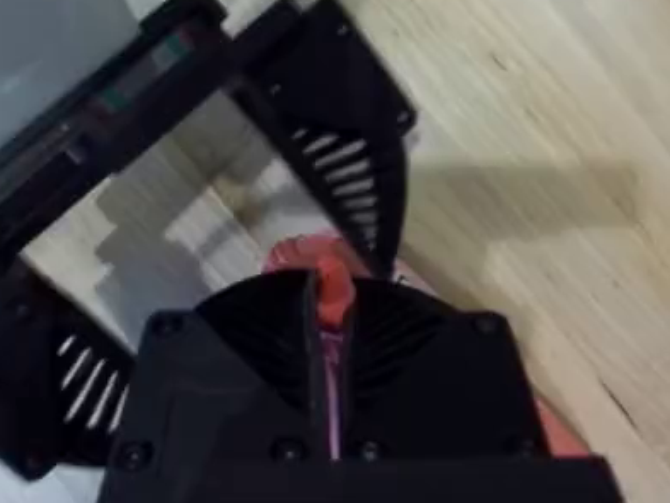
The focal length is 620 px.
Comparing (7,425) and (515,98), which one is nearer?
(7,425)

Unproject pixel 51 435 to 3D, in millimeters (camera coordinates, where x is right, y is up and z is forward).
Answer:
(-84, -54, 184)

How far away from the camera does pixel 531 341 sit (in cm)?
30.5

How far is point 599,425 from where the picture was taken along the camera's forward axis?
0.306 meters

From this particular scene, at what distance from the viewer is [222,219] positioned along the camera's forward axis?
30.7 centimetres

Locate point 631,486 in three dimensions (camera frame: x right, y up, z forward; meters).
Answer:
(0.143, -0.113, 0.307)

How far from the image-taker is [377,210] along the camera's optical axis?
0.756 ft

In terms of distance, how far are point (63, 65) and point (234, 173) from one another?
15.3 centimetres

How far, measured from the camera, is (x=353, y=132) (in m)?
0.201

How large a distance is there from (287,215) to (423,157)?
0.072 metres

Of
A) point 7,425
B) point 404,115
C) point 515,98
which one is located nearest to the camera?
point 7,425

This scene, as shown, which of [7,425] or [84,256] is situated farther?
[84,256]

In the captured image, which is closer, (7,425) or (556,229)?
(7,425)

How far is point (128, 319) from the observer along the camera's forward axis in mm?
312

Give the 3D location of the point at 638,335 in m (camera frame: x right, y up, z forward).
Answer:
(0.145, -0.040, 0.302)

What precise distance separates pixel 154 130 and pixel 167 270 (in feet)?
0.503

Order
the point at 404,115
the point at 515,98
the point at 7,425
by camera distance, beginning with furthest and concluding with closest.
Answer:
the point at 515,98, the point at 404,115, the point at 7,425

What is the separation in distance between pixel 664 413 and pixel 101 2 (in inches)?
11.75

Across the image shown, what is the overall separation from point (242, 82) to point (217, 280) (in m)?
0.144

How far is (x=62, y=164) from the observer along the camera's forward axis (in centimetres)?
15.7

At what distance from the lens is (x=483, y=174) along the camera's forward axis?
11.82 inches

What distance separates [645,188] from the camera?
0.298 m
